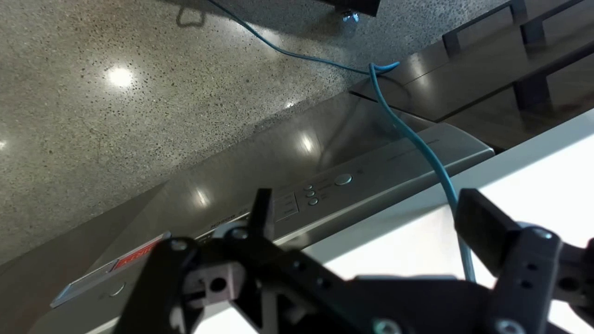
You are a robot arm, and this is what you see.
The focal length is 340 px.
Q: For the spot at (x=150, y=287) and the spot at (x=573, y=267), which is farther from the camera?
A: the spot at (x=573, y=267)
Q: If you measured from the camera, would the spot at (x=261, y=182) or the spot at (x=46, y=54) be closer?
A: the spot at (x=261, y=182)
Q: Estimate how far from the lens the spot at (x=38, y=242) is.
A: 119.2 centimeters
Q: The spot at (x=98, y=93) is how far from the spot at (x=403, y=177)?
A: 105.2 centimeters
